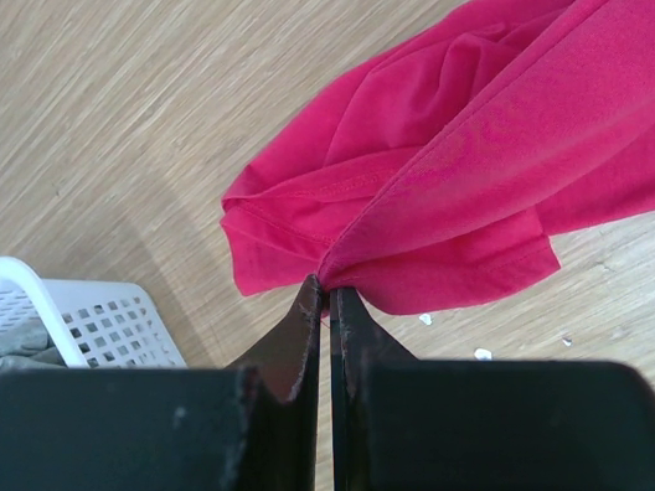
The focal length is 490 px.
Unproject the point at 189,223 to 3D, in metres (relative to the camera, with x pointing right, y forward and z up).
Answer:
(-0.101, 0.358, 0.016)

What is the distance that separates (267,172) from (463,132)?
0.507 ft

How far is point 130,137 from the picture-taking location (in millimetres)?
368

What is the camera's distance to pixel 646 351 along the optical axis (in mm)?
249

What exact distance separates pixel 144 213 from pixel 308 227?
14.5cm

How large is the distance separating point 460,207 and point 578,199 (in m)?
0.094

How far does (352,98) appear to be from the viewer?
27.8cm

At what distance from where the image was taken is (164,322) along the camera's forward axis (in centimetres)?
38.4

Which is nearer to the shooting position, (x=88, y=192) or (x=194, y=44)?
(x=194, y=44)

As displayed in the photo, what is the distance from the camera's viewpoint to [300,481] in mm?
63

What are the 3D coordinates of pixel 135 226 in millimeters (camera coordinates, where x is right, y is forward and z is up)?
(-148, 380, 15)

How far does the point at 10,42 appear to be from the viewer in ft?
1.332

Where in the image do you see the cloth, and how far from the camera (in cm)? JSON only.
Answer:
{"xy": [489, 139], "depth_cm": 18.4}

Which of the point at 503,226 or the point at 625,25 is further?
the point at 503,226

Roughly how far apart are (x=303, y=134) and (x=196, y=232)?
0.379ft

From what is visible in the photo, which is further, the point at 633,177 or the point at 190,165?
the point at 190,165

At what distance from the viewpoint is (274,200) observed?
0.307 metres

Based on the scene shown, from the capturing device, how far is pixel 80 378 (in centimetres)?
3.4
